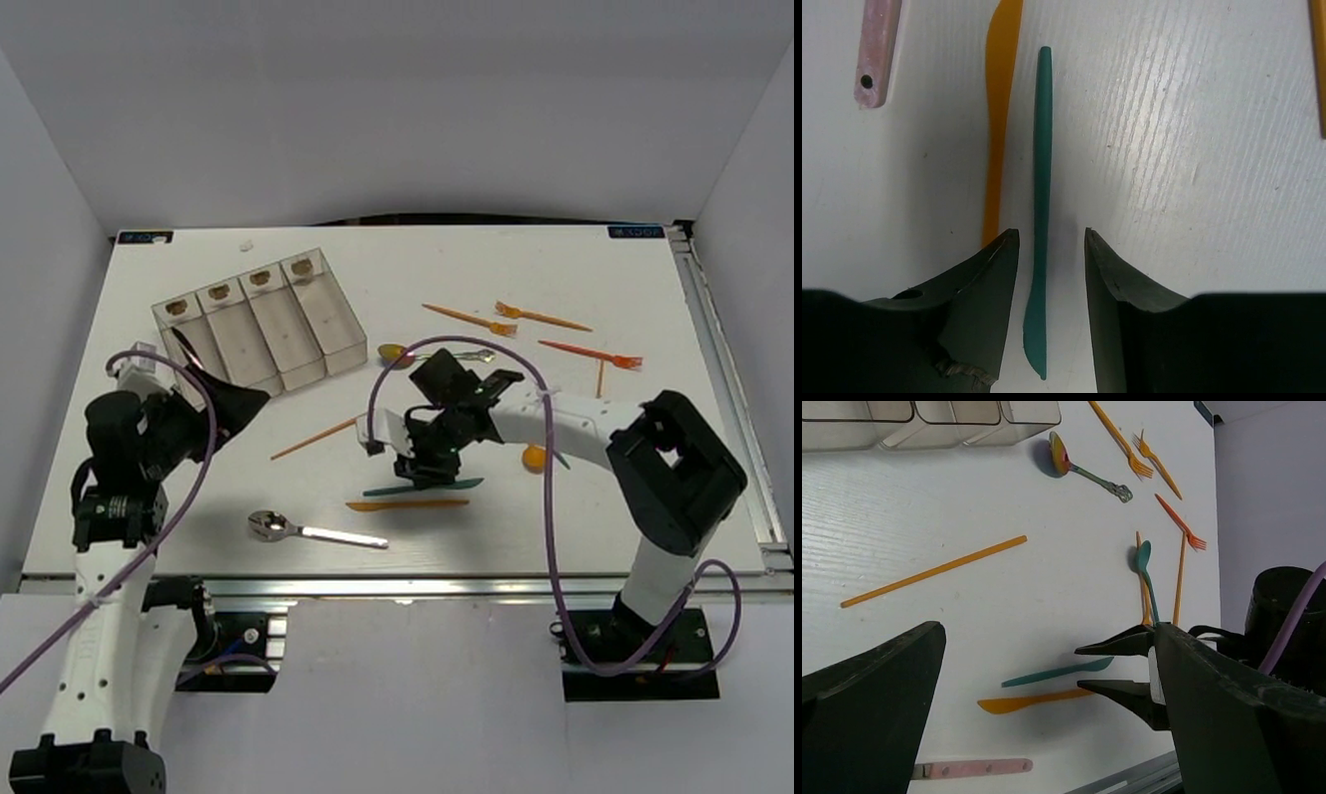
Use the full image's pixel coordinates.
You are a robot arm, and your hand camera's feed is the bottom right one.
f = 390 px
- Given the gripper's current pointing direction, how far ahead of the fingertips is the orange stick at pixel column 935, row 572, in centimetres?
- The orange stick at pixel column 935, row 572 is 13.7 cm ahead.
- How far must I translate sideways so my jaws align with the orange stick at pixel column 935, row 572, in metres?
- Close to 0.103 m to the left.
